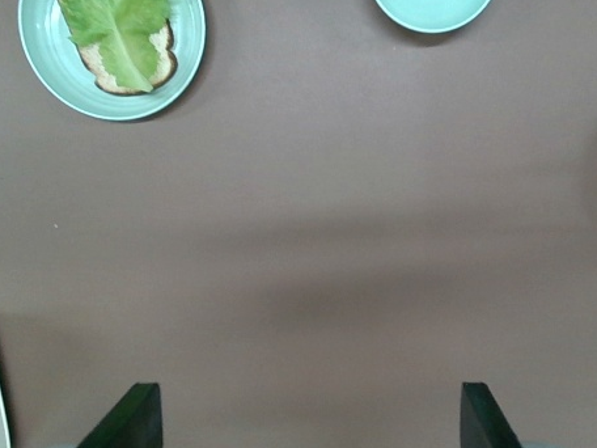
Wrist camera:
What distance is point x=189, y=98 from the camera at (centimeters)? about 57.9 cm
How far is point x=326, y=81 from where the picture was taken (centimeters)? about 56.0 cm
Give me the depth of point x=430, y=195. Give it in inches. about 22.6 in
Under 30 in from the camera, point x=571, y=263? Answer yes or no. yes
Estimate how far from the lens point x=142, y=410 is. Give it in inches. about 5.7 in
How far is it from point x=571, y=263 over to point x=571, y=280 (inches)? about 0.8 in
